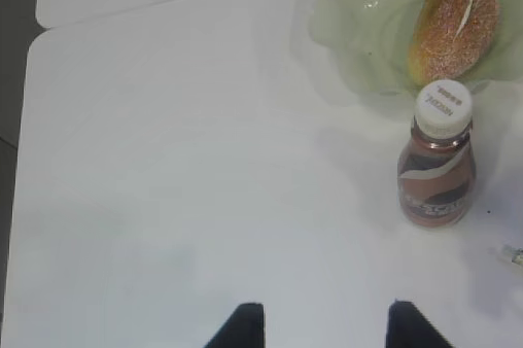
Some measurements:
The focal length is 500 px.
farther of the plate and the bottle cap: plate
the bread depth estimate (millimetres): 427
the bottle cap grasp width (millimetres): 31
